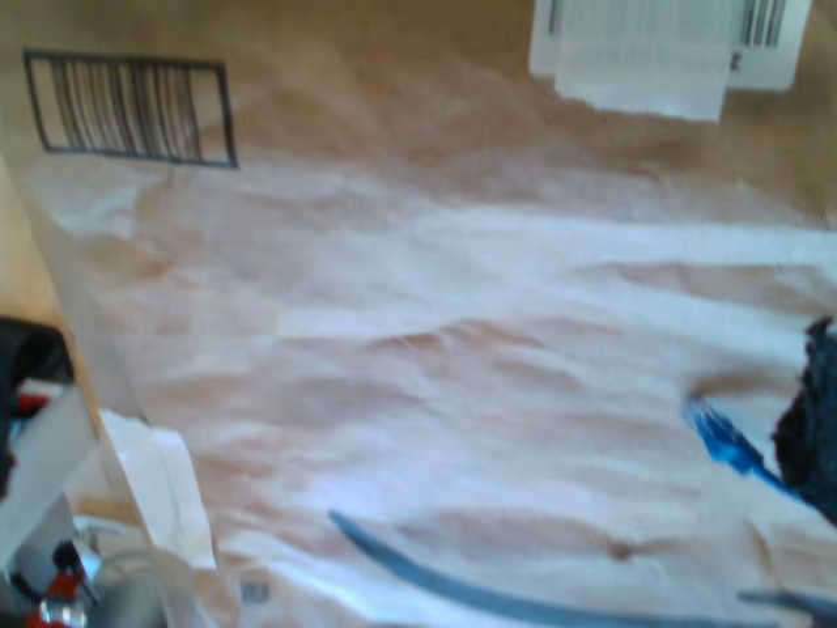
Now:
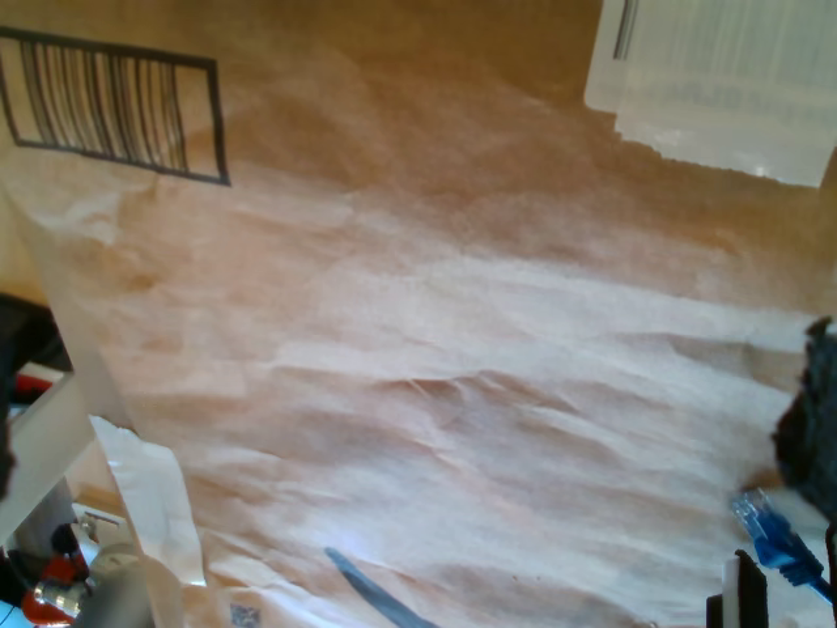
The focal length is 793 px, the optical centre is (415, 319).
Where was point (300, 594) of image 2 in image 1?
[306, 561]
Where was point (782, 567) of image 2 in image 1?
[731, 461]
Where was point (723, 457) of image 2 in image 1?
[670, 370]
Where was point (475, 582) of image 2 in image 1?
[468, 524]
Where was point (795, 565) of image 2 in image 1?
[741, 458]
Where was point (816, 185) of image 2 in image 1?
[715, 118]
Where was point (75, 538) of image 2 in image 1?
[76, 552]
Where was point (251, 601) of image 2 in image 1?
[260, 576]
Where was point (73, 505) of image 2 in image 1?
[74, 518]
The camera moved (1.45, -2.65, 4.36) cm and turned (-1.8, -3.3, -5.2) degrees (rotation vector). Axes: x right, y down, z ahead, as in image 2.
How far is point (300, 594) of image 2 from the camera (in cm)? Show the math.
In image 1: (306, 561)
Lens distortion: small
With the camera's turn undone = (306, 561) rotated by (1.8, 3.3, 5.2) degrees = (333, 524)
Disparity in y = 524 - 594 = -70 px
Pixels from centre = 524 - 319 = 205 px
Depth = (focal length × move down - pixels from centre × move ahead) / disparity = (793 × (-2.65) - 205 × 4.36) / (-70) = (-2101.45 - 893.8) / (-70) = -2995.25 / (-70) = 42.8 cm
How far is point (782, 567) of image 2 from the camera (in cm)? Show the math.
In image 1: (731, 461)
Lens distortion: small
With the camera's turn undone = (731, 461) rotated by (1.8, 3.3, 5.2) degrees = (770, 469)
Disparity in y = 469 - 567 = -98 px
Pixels from centre = 469 - 319 = 150 px
Depth = (focal length × move down - pixels from centre × move ahead) / disparity = (793 × (-2.65) - 150 × 4.36) / (-98) = (-2101.45 - 654) / (-98) = -2755.45 / (-98) = 28.1 cm
